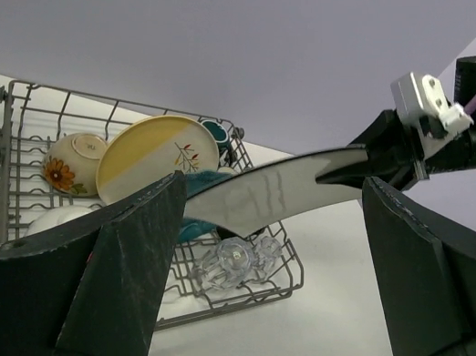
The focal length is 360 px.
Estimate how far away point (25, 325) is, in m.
0.063
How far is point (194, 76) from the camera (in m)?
0.818
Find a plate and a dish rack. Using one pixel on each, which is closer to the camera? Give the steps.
Plate: at (160, 146), depth ≈ 59.9 cm
Dish rack: at (40, 114), depth ≈ 67.3 cm
Compare the depths: 59.9 < 67.3
Answer: plate
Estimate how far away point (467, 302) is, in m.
0.064
